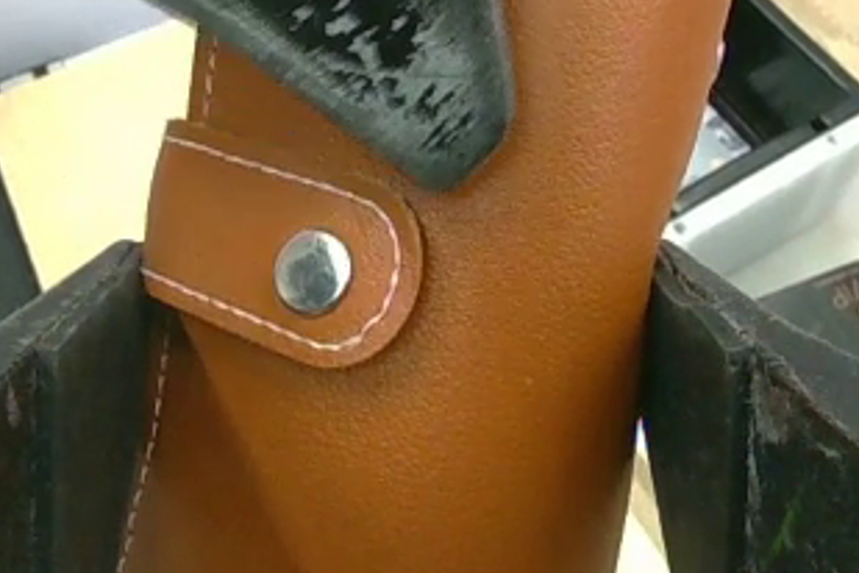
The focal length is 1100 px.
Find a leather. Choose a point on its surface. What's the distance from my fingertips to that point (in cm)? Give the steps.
Where the fingertips would meet: pixel (393, 261), depth ≈ 15.0 cm
Leather: pixel (368, 560), depth ≈ 11.9 cm
Ahead = object depth - fingertip depth = 11.9 - 15.0 = -3.1 cm
Right of the fingertips ≈ -0.3 cm
Down from the fingertips ≈ 2.9 cm
Total distance = √(ahead² + right² + down²) = √((-3.1)² + (-0.3)² + 2.9²) = 4.3 cm
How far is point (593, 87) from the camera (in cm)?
11.5
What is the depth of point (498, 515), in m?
0.119
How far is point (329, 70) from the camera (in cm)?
10.6
